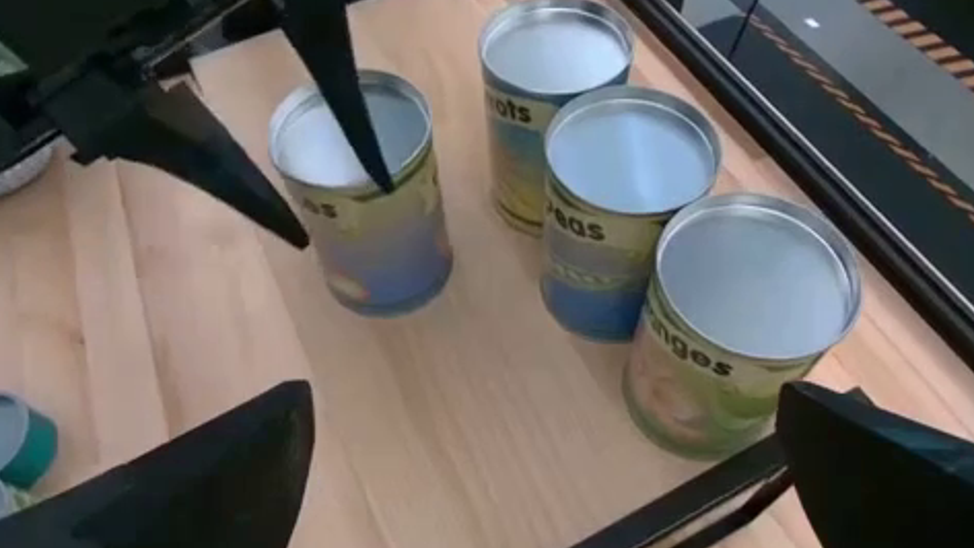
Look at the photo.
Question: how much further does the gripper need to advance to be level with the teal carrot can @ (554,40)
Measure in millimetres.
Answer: 225

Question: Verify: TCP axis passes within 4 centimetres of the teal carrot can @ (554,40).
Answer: no

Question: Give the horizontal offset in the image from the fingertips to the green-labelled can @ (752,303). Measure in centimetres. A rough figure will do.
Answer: right: 8

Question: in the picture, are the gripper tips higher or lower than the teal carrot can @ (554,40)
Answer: lower

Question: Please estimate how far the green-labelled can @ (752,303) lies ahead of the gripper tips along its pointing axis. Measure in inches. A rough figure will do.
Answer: 4

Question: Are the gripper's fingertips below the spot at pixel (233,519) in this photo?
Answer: no

